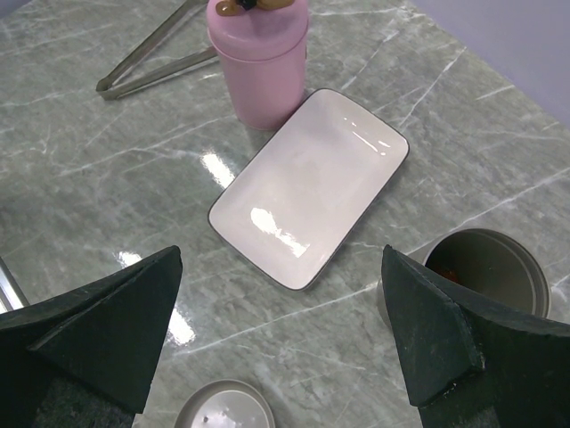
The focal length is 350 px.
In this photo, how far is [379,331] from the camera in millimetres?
417

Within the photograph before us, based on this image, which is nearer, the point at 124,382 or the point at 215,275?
the point at 124,382

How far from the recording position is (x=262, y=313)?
0.425m

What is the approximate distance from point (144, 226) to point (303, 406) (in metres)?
0.296

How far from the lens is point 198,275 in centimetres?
43.9

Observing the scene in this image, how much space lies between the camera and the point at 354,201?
17.29 inches

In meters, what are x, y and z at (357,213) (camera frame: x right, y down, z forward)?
(0.080, 0.002, 0.429)

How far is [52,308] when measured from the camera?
0.082 metres

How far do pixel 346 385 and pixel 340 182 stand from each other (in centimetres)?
24.4

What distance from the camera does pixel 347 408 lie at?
39.4 centimetres

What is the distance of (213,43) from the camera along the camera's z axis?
0.365 m

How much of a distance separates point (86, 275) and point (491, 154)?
0.562 m

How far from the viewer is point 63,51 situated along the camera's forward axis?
1.783 ft

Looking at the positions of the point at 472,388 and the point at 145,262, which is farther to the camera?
the point at 145,262

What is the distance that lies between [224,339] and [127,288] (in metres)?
0.342

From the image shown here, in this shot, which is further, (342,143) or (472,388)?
(342,143)

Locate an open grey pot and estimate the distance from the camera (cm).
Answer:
[485, 267], 34.9 cm

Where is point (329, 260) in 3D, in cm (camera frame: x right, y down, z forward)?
(4.8, 6.1, 44.2)
